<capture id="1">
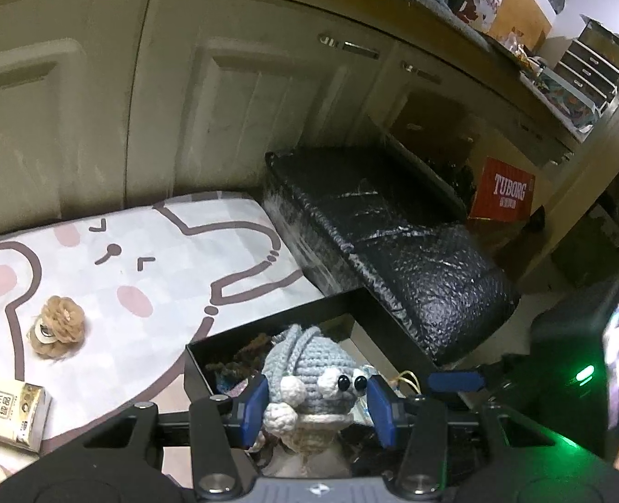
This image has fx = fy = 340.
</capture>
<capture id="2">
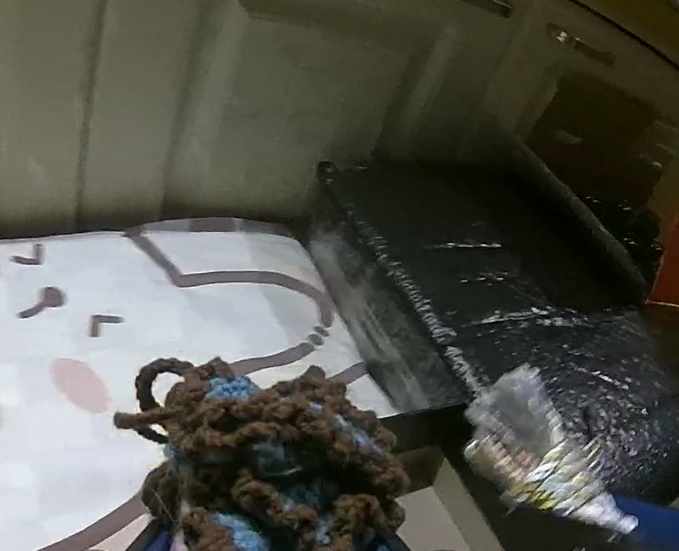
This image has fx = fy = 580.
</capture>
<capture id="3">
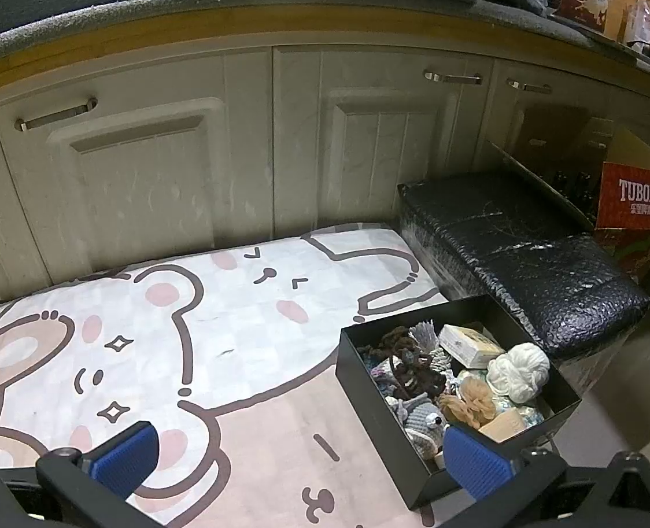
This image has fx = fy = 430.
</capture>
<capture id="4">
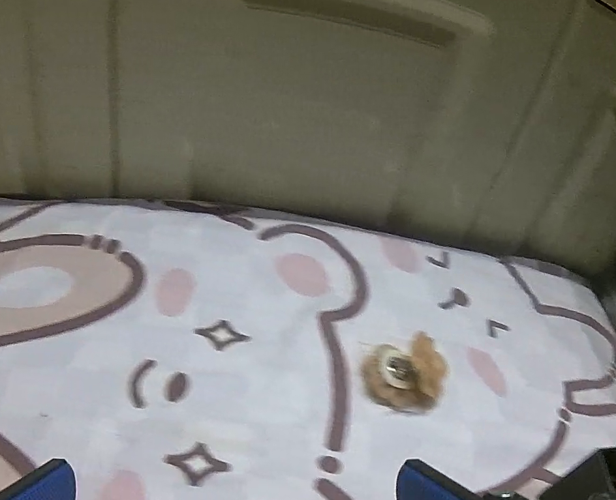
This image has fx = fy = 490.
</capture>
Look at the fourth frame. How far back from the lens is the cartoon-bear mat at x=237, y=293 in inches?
roughly 14.5 inches
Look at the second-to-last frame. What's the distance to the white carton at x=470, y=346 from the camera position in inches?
roughly 16.9 inches
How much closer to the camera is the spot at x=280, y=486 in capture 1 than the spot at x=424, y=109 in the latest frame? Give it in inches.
13.4 inches
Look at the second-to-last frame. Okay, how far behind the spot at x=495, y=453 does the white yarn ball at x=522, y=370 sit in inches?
roughly 11.7 inches
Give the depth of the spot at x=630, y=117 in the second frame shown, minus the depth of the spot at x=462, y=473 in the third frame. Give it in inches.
20.2 inches
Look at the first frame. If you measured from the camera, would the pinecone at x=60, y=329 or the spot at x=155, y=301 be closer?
the pinecone at x=60, y=329
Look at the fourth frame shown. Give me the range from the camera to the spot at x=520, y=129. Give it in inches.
roughly 16.1 inches
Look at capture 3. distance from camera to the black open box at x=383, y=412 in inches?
roughly 14.1 inches
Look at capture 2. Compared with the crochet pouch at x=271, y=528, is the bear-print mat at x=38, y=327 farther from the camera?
yes
